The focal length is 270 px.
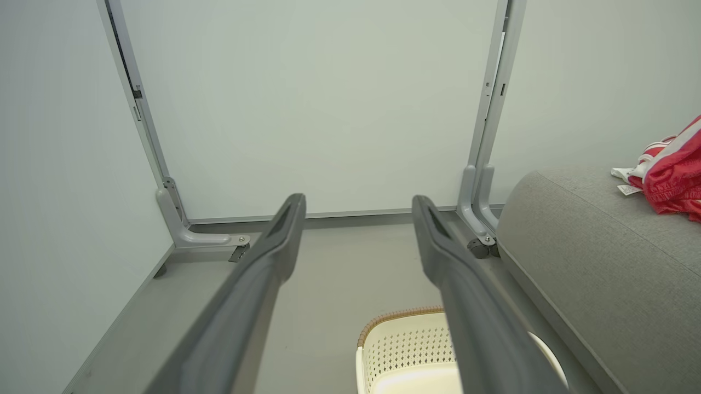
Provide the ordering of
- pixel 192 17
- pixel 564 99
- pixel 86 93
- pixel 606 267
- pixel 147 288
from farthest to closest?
pixel 564 99 > pixel 147 288 > pixel 192 17 > pixel 86 93 > pixel 606 267

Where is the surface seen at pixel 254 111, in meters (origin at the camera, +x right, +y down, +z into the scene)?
(-0.272, -0.219, 0.757)

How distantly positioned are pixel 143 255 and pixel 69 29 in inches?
19.44

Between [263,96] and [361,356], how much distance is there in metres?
0.666

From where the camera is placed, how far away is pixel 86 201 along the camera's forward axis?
0.491 meters

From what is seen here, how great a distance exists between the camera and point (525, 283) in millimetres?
636

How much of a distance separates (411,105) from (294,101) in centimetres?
34.2

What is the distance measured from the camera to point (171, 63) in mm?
678

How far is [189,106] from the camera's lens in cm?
73.0

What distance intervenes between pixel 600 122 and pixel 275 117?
1.074m

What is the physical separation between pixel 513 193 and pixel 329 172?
524 mm

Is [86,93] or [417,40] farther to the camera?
[417,40]

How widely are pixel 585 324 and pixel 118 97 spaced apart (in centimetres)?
104.7

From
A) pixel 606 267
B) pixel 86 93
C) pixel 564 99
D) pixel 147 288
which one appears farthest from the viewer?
pixel 564 99

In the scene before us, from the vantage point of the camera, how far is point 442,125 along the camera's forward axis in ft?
2.737

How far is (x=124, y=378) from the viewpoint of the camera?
0.525 metres

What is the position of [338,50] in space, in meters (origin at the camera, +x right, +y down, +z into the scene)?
(-0.031, -0.370, 0.709)

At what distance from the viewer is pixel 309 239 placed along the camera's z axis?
36.47 inches

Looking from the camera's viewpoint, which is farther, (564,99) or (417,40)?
(564,99)

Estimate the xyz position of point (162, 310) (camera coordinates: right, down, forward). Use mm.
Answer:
(-486, 314, 675)

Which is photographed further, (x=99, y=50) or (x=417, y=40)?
(x=417, y=40)

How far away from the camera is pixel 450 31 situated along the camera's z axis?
0.716 m

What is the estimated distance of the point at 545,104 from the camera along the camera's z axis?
835 millimetres
